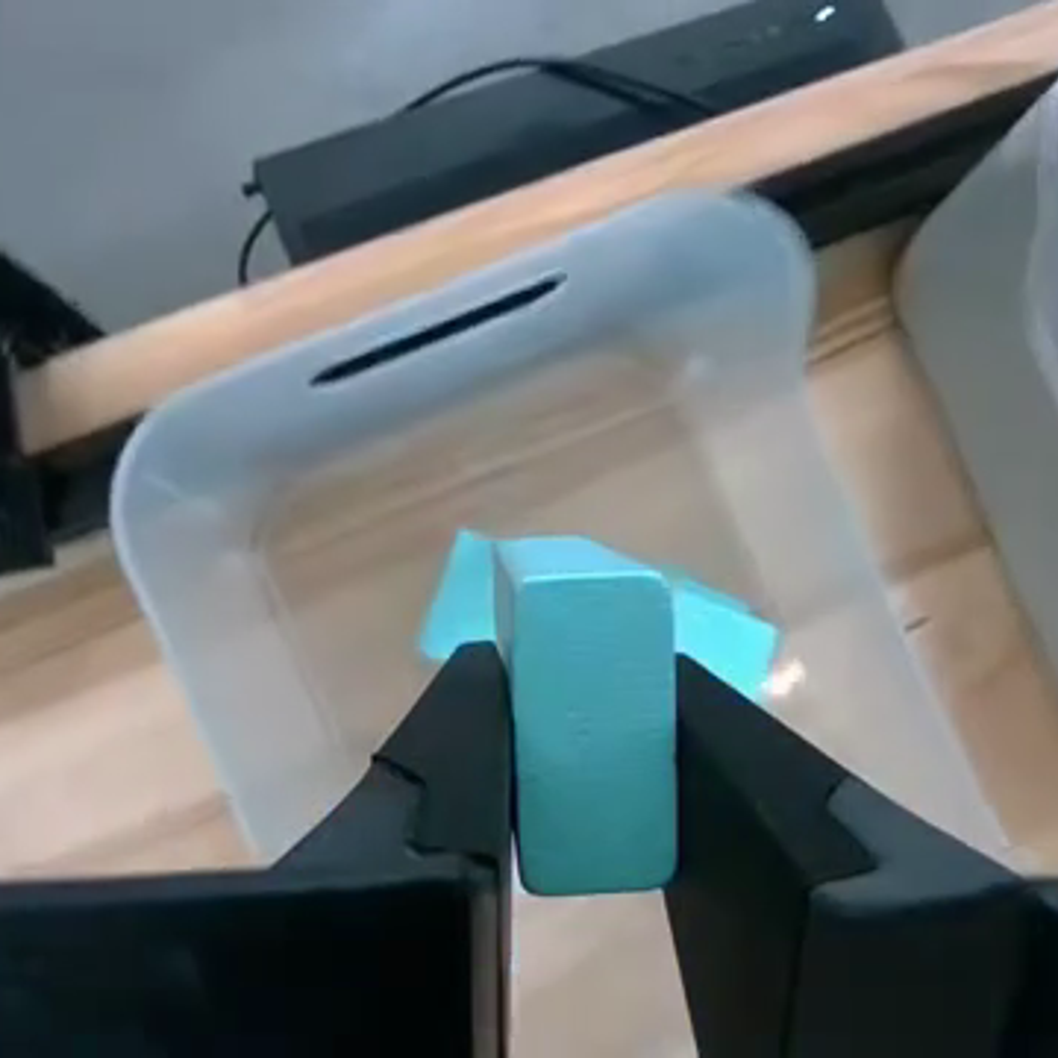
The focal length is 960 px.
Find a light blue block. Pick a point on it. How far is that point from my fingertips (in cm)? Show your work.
Where the fingertips would meet: pixel (615, 704), depth ~ 11.0 cm
Light blue block: pixel (583, 603), depth ~ 9.0 cm
Ahead = object depth - fingertip depth = 9.0 - 11.0 = -2.0 cm
Right of the fingertips ~ -0.5 cm
Down from the fingertips ~ -1.3 cm
Distance = sqrt(ahead**2 + right**2 + down**2) = sqrt((-2.0)**2 + (-0.5)**2 + (-1.3)**2) = 2.4 cm
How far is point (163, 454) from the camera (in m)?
0.197
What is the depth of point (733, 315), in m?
0.225
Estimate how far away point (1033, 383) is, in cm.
22.3
